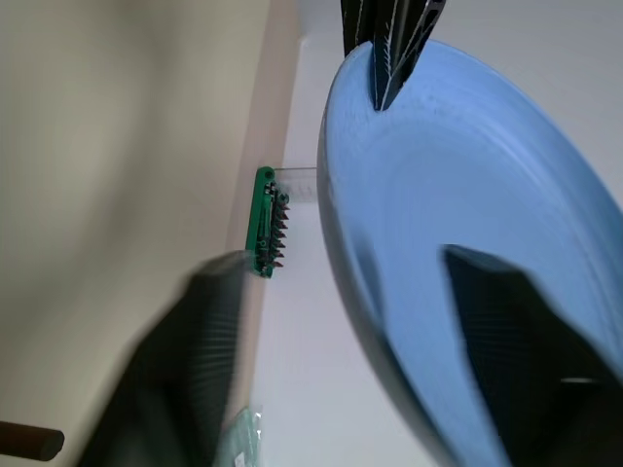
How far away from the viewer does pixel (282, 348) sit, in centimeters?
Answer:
around 63.5 cm
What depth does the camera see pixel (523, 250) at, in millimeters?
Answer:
around 179 mm
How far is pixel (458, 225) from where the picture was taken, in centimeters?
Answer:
around 15.8 cm
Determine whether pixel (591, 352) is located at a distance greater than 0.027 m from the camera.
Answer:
yes
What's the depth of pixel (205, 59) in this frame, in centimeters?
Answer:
around 39.0 cm
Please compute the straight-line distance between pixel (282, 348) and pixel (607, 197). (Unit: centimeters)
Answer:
around 52.4 cm
